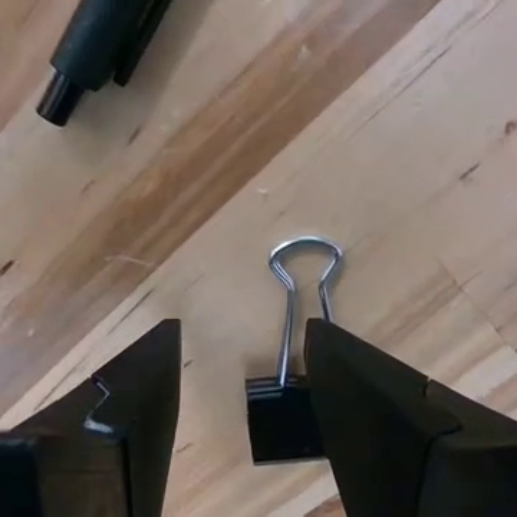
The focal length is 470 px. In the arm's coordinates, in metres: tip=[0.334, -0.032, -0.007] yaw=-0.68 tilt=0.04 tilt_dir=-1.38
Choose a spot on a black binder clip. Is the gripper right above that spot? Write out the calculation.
Black binder clip: at (283, 410)
Going straight down, the gripper lands at: (249, 328)
Error right in the image ≈ 0.008 m
Error up in the image ≈ -0.019 m
Image right, in the arm's axes = (cos(yaw), sin(yaw)) = (cos(-0.68), sin(-0.68)) = (0.778, -0.629)
Image up, in the arm's axes = (-sin(yaw), cos(yaw)) = (0.629, 0.778)
Move = error right × image right + error up × image up = 0.008 × (0.778, -0.629) + (-0.019) × (0.629, 0.778) = (-0.006, -0.020) m
Target = tip + move = (0.334, -0.032) + (-0.006, -0.020) = (0.328, -0.052) m
Distance to move = √((-0.006)² + (-0.020)²) = 0.021 m
Lined up (within 0.02 m)? 0.021 ≥ 0.02, so no
